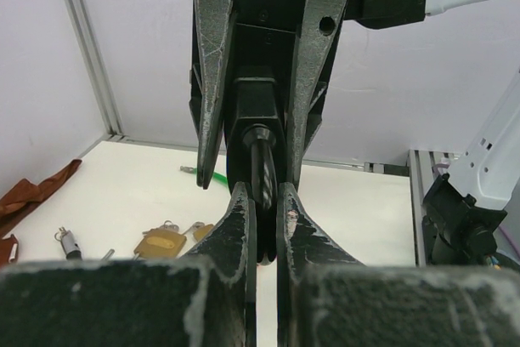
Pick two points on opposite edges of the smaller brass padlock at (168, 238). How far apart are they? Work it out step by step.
Physical size ≈ 7.0 cm
Opposite edges: (142, 240), (186, 238)
Apparent size = √((186 - 142)² + (240 - 238)²) = 44 px
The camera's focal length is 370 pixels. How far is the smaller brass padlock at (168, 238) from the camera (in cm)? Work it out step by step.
Depth = focal length · physical size / apparent size = 370 · 7.0 / 44 = 58.9 cm
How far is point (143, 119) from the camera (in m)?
0.918
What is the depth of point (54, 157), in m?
0.784
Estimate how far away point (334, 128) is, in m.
0.805
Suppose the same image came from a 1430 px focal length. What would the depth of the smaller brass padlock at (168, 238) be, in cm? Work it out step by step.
Depth = focal length · physical size / apparent size = 1430 · 7.0 / 44 = 227.5 cm
